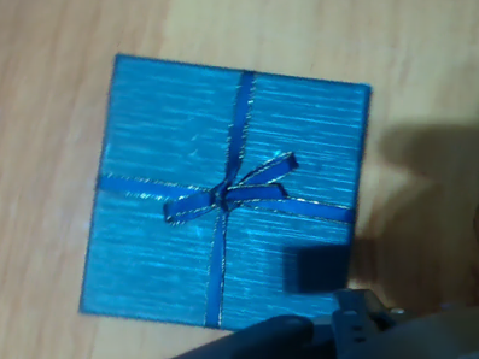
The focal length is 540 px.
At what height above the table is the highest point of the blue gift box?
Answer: 37 millimetres.
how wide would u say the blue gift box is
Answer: 147 millimetres.
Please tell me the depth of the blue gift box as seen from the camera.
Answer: 309 millimetres.
